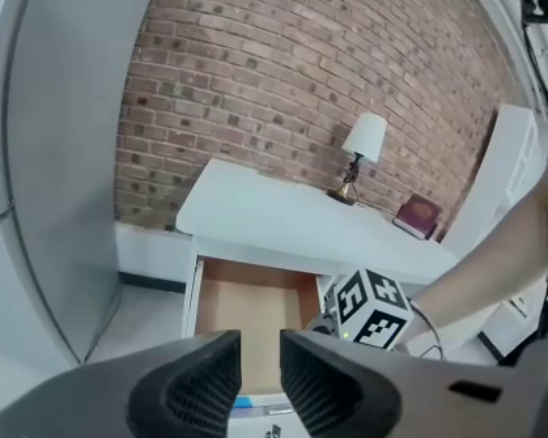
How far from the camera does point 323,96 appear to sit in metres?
0.762

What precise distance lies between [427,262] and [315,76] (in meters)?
0.805

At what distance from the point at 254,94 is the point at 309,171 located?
40.8cm

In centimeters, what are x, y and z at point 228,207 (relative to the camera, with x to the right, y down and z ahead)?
(-8.9, -2.3, 37.5)

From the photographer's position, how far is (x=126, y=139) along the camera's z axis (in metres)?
0.645

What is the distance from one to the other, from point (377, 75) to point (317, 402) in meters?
1.119

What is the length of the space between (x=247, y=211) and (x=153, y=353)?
1.116ft

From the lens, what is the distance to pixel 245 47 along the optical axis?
61.3cm

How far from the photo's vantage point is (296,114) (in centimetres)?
77.4

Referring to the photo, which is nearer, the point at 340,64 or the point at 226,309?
the point at 226,309

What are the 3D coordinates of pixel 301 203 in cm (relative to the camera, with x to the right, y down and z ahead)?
(8.3, -4.8, 59.4)

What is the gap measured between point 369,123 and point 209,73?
0.639 meters

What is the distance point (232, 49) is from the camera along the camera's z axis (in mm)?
605

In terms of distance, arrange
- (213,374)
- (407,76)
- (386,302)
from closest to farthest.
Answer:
(213,374) < (386,302) < (407,76)

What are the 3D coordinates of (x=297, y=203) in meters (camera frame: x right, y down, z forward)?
(0.070, -0.046, 0.579)

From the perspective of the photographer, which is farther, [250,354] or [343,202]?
[343,202]

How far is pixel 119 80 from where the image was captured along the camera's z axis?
1.544 feet

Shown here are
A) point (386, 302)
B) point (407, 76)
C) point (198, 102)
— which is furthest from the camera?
point (407, 76)

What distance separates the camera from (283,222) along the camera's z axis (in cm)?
40.5

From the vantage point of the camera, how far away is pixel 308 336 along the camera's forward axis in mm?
93

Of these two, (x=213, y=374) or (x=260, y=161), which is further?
(x=260, y=161)

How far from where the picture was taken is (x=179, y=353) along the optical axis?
2.52 inches

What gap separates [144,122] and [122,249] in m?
0.608
